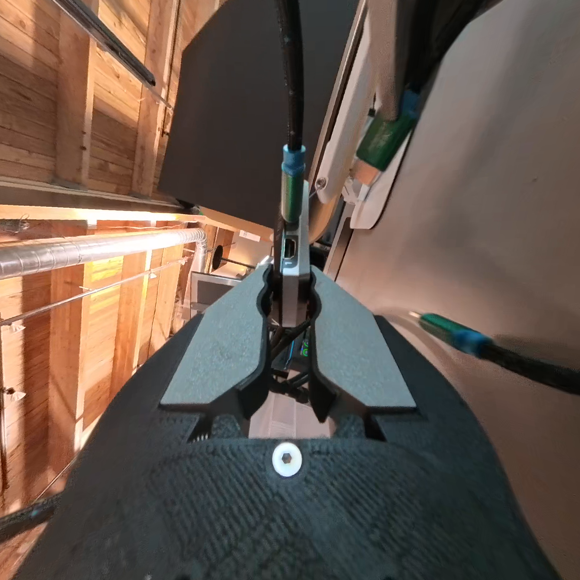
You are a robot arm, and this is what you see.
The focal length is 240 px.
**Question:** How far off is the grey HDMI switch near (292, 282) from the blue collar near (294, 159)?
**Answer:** The distance separating the blue collar near (294, 159) and the grey HDMI switch near (292, 282) is roughly 5.2 centimetres.

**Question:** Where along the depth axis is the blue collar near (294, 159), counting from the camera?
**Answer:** The z-distance from the camera to the blue collar near (294, 159) is 9.9 centimetres.

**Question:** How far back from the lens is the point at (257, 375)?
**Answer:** In this image, the depth of the point at (257, 375) is roughly 7.1 centimetres.

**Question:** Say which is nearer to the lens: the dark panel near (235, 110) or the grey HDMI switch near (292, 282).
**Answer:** Of the dark panel near (235, 110) and the grey HDMI switch near (292, 282), the lower depth value goes to the grey HDMI switch.

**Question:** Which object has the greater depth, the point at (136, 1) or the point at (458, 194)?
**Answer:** As for the point at (136, 1) and the point at (458, 194), the farther away is the point at (136, 1).

